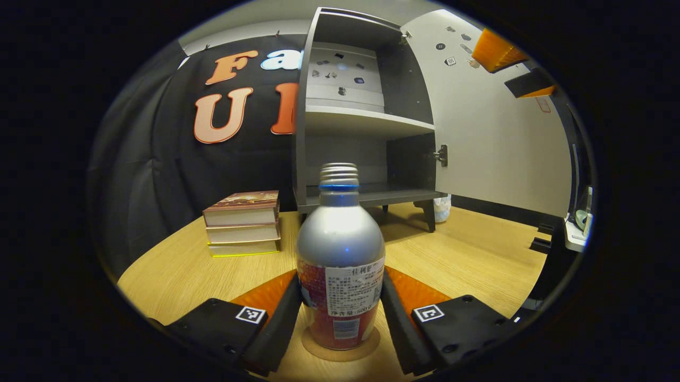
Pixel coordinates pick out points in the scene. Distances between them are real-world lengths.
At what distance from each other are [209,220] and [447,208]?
0.647 metres

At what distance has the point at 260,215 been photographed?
328 mm

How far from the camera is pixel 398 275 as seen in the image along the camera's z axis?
11.6cm

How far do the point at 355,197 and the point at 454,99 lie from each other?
1.369ft

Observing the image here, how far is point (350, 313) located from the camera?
9.0 centimetres

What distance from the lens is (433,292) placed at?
82 mm

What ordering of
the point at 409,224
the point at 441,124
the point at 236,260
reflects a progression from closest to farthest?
the point at 236,260
the point at 441,124
the point at 409,224

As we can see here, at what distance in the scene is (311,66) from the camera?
0.503 m

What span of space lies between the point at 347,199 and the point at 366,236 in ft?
0.094

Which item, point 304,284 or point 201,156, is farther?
point 201,156

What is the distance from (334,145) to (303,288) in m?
0.533

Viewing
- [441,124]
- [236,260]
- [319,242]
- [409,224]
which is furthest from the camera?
[409,224]

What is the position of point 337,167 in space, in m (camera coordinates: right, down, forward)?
(-0.001, -0.020, 0.108)

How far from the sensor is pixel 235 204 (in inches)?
13.52

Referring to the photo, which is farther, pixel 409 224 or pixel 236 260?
pixel 409 224

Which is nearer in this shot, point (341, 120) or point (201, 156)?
point (341, 120)

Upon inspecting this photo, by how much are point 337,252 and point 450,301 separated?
77 millimetres

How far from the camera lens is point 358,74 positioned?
1.823 ft

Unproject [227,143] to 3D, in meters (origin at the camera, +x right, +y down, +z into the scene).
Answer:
(-0.483, -0.250, 0.599)

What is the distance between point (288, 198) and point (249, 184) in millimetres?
186

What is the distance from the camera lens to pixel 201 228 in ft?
1.464

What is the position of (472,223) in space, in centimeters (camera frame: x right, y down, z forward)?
(47.1, 11.6, 45.1)

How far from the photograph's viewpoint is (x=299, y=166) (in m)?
0.289
